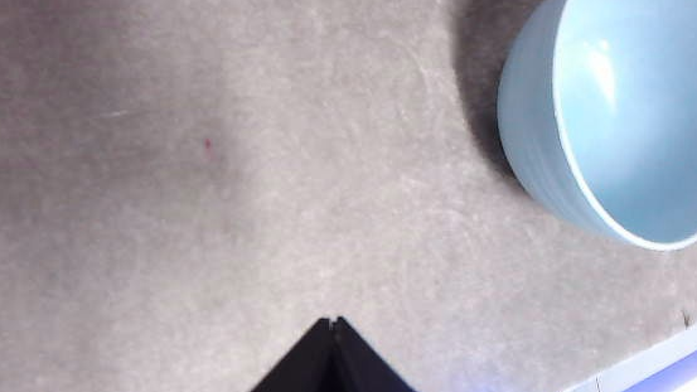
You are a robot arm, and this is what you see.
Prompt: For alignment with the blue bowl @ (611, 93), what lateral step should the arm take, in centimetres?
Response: 13.7 centimetres right, roughly.

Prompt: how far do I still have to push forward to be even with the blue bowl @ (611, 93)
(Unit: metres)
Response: 0.170 metres or so.

